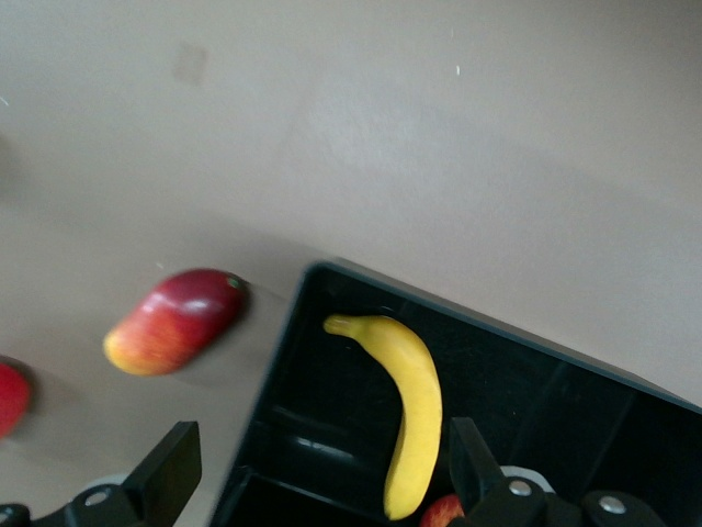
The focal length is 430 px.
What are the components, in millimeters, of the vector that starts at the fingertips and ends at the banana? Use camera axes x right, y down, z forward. (59, 54, 183)
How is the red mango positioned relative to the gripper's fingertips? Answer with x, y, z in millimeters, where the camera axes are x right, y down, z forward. (-123, -24, 154)
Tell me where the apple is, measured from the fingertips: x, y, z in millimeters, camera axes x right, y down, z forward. (88, 148, 199)
